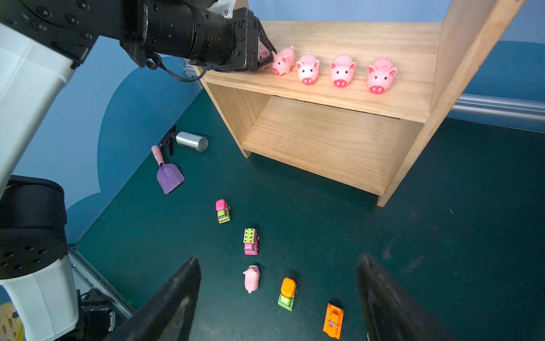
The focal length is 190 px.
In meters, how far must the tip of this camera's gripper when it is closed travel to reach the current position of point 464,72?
0.23

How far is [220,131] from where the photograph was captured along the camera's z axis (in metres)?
0.69

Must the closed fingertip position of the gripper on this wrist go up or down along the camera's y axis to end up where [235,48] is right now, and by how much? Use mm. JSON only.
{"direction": "up", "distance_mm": 185}

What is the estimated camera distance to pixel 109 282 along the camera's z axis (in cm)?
49.0

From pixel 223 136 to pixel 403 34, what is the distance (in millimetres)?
543

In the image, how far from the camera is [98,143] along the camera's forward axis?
59.8 centimetres

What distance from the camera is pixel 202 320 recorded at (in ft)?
1.33

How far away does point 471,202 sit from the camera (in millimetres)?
410

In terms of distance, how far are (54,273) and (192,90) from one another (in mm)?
735

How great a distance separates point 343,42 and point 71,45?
1.147 ft

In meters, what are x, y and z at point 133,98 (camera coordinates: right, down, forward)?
(-0.481, -0.185, 0.652)

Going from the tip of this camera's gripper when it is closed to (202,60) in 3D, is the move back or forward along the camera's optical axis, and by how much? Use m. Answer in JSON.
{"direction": "forward", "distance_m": 0.152}

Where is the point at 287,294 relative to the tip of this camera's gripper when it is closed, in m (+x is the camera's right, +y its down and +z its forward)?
(0.025, 0.198, 0.272)

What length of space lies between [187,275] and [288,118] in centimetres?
50.4

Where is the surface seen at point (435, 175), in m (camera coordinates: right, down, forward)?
(0.381, 0.044, 0.453)

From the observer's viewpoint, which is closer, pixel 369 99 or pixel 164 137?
pixel 369 99

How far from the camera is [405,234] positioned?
0.41 metres

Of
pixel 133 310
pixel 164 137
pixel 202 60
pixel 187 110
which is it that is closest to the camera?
pixel 202 60

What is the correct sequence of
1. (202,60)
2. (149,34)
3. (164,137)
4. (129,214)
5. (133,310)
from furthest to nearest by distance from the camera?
(164,137) > (129,214) > (133,310) > (202,60) > (149,34)

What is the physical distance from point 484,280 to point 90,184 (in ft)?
3.29

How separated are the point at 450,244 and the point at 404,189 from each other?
124mm

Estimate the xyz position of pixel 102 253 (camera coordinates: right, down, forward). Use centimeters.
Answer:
(-48.3, 25.7, 53.7)

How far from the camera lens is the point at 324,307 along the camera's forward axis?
37.2 cm

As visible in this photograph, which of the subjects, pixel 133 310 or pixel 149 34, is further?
pixel 133 310

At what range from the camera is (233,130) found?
49.5 cm

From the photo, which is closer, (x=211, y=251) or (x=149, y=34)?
(x=149, y=34)

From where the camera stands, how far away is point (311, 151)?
1.598 ft
